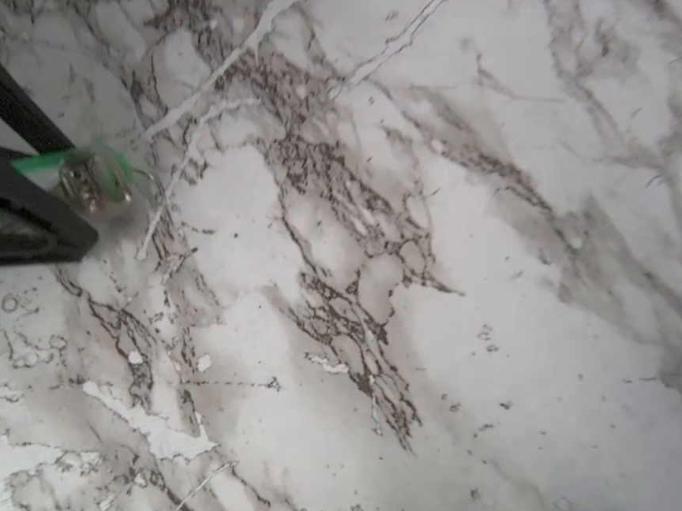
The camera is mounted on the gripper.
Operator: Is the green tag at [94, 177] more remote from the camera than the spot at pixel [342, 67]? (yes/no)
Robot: No
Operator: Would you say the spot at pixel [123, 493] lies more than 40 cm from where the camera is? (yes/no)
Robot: No
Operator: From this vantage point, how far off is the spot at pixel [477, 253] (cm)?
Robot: 20.9 cm
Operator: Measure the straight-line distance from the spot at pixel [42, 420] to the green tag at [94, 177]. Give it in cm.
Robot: 8.1 cm
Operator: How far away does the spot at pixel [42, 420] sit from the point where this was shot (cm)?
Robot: 16.9 cm
